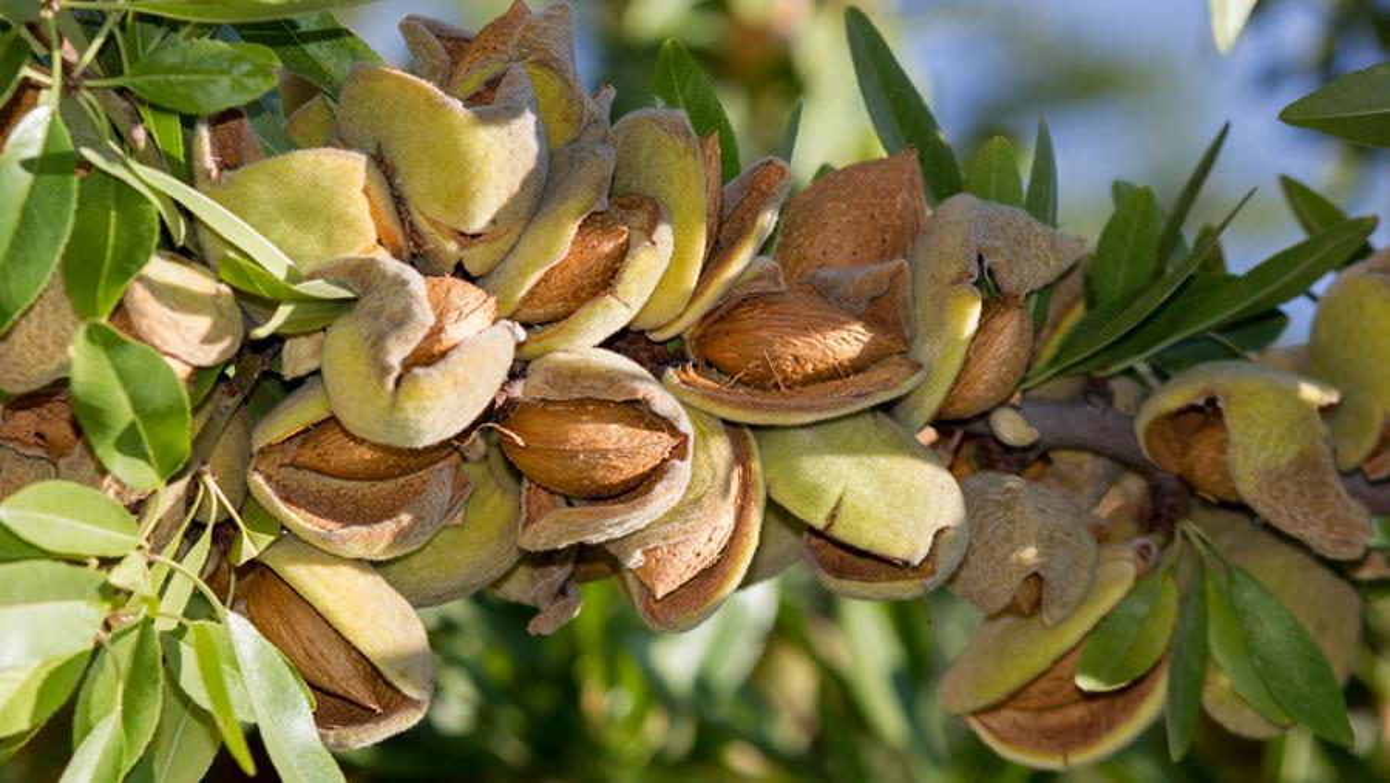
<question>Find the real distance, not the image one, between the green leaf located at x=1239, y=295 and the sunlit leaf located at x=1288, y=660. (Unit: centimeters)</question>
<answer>It comes to 6.4 cm.</answer>
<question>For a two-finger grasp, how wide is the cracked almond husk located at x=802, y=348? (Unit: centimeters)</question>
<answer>Maybe 2.5 cm.</answer>
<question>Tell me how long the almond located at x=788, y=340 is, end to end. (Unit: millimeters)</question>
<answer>34 mm or so.</answer>
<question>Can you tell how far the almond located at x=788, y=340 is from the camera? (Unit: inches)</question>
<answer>Looks like 16.3 in.</answer>
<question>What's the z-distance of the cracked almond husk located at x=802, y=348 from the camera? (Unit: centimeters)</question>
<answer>Maybe 41.4 cm.</answer>
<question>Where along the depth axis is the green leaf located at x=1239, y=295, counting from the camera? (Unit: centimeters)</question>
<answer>46.4 cm.</answer>
